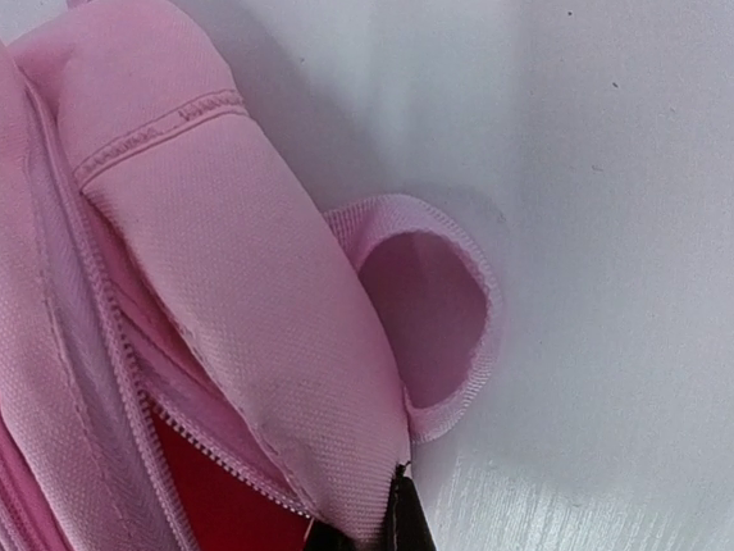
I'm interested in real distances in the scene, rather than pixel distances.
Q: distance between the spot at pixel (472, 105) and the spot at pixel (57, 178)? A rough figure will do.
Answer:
~0.10 meters
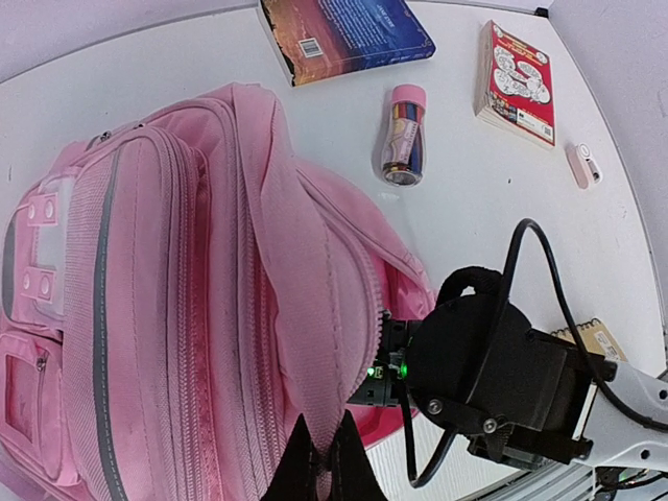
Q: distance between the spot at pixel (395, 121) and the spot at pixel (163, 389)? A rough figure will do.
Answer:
~0.36 meters
